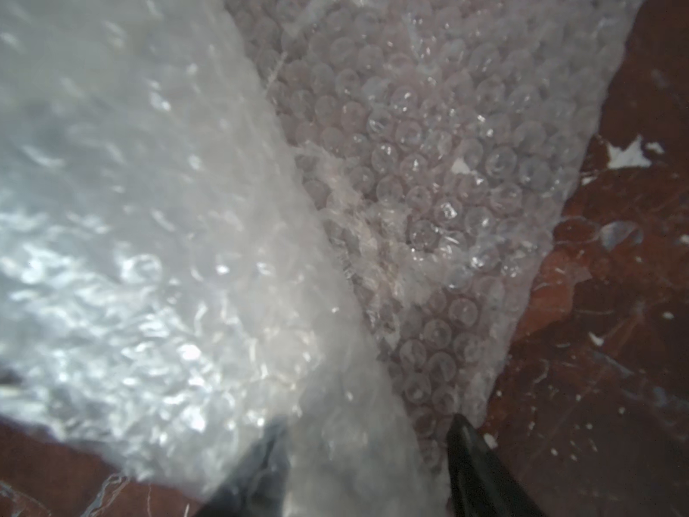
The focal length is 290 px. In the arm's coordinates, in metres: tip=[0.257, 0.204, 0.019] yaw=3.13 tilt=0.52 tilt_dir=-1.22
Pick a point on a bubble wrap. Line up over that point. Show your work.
Bubble wrap: pixel (437, 103)
Spot straight below the gripper: (374, 409)
Gap right in the image ≈ 0.022 m
Gap up in the image ≈ 0.102 m
Image right, in the arm's axes = (cos(yaw), sin(yaw)) = (cos(3.13), sin(3.13)) = (-1.000, 0.012)
Image up, in the arm's axes = (-sin(yaw), cos(yaw)) = (-0.012, -1.000)
Move = gap right × image right + gap up × image up = 0.022 × (-1.000, 0.012) + 0.102 × (-0.012, -1.000) = (-0.023, -0.102) m
New position = tip + move = (0.257, 0.204) + (-0.023, -0.102) = (0.234, 0.102) m
Distance to move = √((-0.023)² + (-0.102)²) = 0.105 m
Lined up already (within 0.02 m)? 0.105 ≥ 0.02, so no
